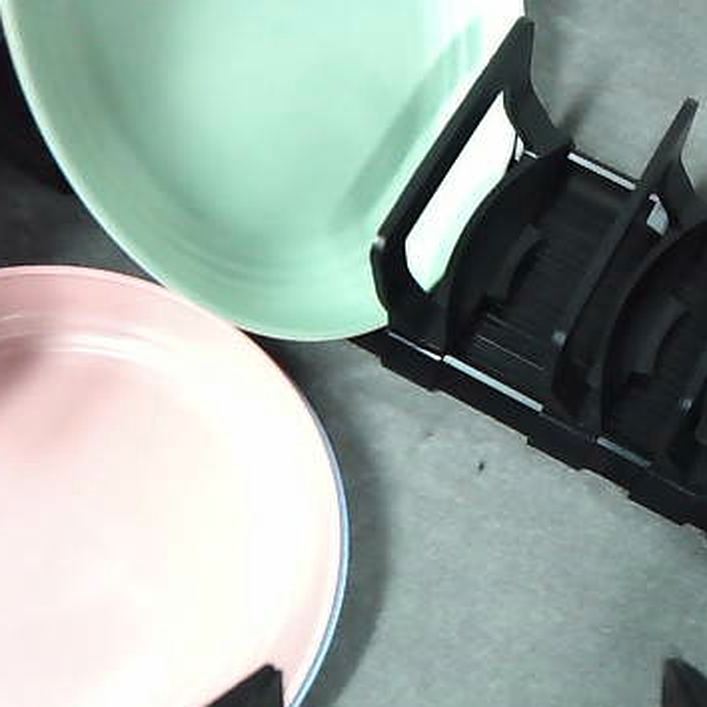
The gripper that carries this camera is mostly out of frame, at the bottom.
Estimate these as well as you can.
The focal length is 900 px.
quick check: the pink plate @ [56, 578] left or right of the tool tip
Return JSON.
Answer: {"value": "left"}
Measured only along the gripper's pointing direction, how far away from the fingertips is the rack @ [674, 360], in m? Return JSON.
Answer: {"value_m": 0.24}
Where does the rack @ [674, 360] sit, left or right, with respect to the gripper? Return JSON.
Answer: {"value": "right"}
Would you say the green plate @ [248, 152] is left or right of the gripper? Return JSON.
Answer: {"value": "left"}
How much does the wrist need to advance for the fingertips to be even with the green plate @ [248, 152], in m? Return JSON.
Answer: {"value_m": 0.22}
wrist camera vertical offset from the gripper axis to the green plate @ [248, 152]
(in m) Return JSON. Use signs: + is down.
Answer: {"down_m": -0.06}
